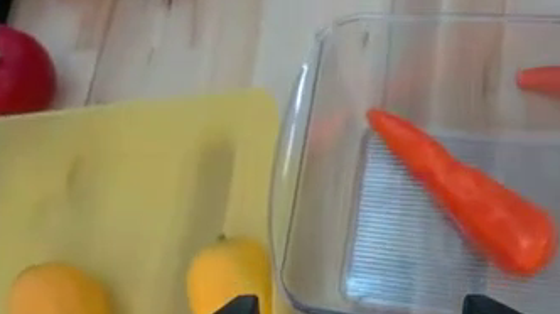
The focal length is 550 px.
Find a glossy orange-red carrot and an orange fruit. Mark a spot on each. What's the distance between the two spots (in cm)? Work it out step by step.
Glossy orange-red carrot: at (505, 225), depth ≈ 31.3 cm
Orange fruit: at (59, 299), depth ≈ 33.4 cm
Gap across the image ≈ 26.9 cm
Depth gap = 33.4 − 31.3 = 2.1 cm
Straight-line distance = √(gap across the image² + depth gap²) = √(26.9² + 2.1²) = 27.0 cm
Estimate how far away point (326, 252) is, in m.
0.360
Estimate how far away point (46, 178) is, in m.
0.412
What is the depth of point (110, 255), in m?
0.388
